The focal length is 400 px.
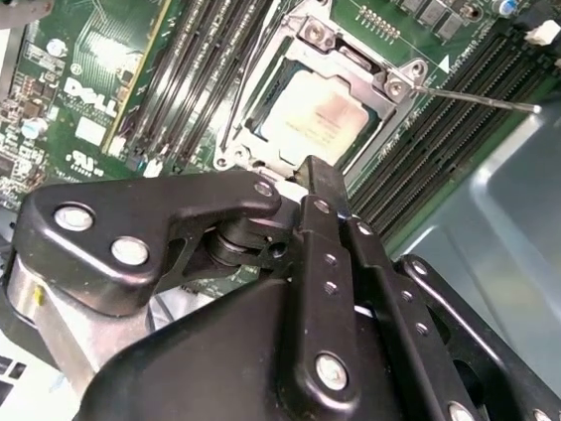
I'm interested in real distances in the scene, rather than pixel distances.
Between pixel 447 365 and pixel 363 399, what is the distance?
0.064 ft

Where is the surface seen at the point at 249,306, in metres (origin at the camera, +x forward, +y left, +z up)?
(0.077, 0.006, -0.019)

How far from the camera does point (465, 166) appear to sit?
0.211 metres

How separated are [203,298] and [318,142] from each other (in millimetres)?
145

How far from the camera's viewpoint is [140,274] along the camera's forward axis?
0.223 feet

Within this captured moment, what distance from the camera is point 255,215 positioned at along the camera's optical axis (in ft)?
0.360

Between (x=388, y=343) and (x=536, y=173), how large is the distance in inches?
5.73

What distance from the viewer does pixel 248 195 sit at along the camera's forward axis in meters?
0.107

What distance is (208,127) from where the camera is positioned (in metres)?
0.201

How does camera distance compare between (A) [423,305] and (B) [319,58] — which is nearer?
(A) [423,305]

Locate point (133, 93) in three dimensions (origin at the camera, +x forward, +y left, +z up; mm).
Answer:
(166, 62, 49)

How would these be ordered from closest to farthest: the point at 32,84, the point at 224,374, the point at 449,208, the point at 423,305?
the point at 224,374 → the point at 423,305 → the point at 32,84 → the point at 449,208

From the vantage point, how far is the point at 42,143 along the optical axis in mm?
209

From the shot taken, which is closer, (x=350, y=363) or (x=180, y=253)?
(x=350, y=363)

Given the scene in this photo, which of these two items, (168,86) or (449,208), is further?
(449,208)

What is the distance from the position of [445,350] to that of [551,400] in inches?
1.23

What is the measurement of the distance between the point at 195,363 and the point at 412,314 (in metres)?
0.050

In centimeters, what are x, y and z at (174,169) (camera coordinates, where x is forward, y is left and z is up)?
(20.6, 5.5, 2.1)

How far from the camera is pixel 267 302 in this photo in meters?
0.080

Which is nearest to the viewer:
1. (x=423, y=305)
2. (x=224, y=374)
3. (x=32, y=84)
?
(x=224, y=374)

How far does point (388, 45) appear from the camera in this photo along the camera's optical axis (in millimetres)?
179

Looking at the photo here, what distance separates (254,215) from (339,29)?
0.354ft

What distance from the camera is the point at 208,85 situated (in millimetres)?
188
